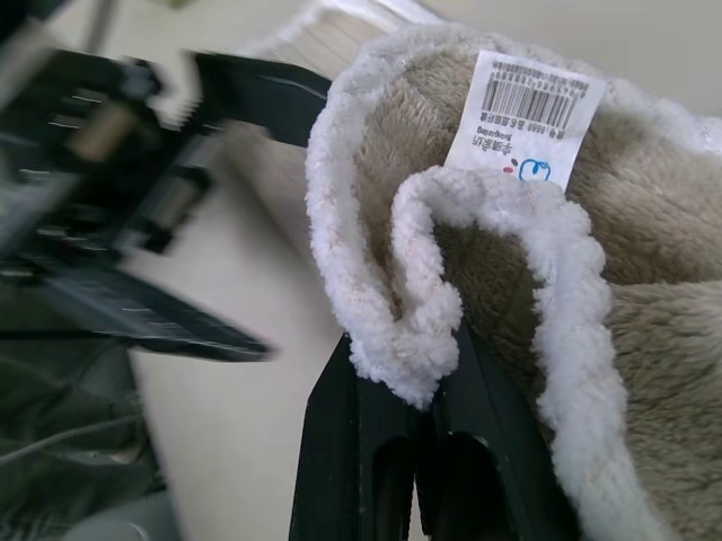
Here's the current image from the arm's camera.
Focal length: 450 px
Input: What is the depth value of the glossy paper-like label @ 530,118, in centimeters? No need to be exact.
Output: 10 cm
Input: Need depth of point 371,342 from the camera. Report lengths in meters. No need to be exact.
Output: 0.06 m
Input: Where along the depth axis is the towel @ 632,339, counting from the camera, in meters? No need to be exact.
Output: 0.08 m
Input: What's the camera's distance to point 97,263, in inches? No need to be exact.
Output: 5 in
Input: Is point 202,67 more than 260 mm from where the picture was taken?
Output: no
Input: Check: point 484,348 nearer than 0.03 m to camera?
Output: no
